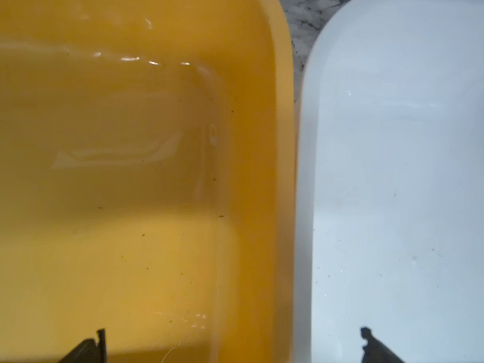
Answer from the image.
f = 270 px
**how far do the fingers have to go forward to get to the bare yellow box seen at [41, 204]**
Around 0.079 m to go.

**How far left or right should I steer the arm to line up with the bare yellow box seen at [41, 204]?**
0.109 m to the left.

